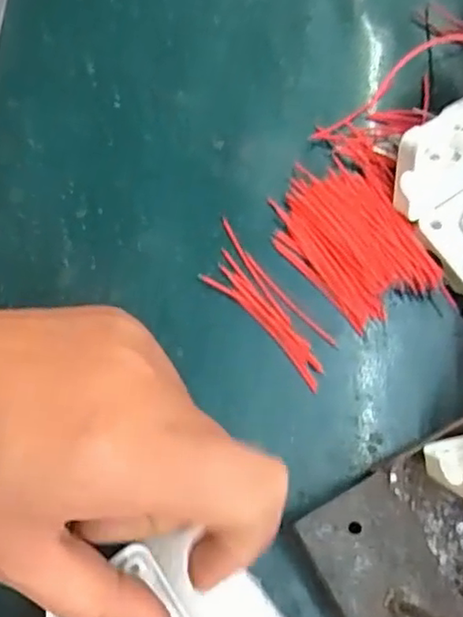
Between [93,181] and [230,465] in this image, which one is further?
[93,181]

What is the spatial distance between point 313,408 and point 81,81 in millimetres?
182

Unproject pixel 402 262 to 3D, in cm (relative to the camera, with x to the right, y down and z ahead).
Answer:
(7.0, -1.9, 26.6)

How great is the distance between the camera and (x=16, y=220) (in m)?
0.267

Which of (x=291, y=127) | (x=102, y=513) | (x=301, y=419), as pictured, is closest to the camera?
(x=102, y=513)

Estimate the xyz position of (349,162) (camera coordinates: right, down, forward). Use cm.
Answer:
(5.2, -6.4, 28.6)

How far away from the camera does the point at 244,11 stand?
308 millimetres

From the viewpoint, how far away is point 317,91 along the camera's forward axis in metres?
0.300

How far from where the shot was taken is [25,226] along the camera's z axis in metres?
0.267

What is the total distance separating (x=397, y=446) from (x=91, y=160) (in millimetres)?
178

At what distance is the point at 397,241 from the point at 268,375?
0.254 ft

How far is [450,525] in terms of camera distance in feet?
0.777

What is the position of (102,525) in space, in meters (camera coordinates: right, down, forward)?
(-0.039, 0.066, 0.189)

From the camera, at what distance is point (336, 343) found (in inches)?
10.42

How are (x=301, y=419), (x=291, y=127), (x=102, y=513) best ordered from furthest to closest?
(x=291, y=127), (x=301, y=419), (x=102, y=513)

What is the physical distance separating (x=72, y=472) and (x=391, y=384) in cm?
15.0

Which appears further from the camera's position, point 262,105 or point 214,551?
point 262,105

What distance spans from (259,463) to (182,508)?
0.023 m

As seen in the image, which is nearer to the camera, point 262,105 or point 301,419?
point 301,419

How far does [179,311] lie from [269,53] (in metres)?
0.133

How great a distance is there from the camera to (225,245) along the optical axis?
0.272 meters

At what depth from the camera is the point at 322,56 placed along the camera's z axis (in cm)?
30.6

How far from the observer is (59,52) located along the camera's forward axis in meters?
0.297
